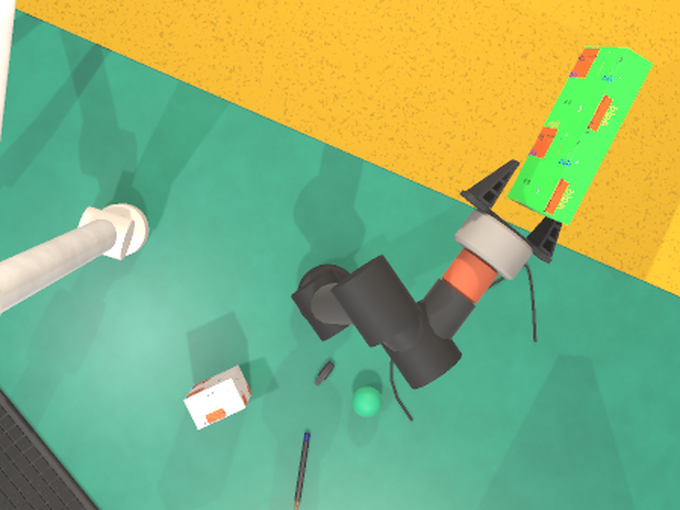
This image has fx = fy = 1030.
| distance between pixel (259, 43) and the box at (218, 397) | 1.02 m |
| the keyboard at (3, 466) camera distance | 1.46 m |
| the ball at (367, 401) depth | 1.43 m |
| depth to the box at (218, 397) | 1.37 m |
| pixel (464, 341)/pixel (644, 94) farther from lens | pixel (644, 94) |
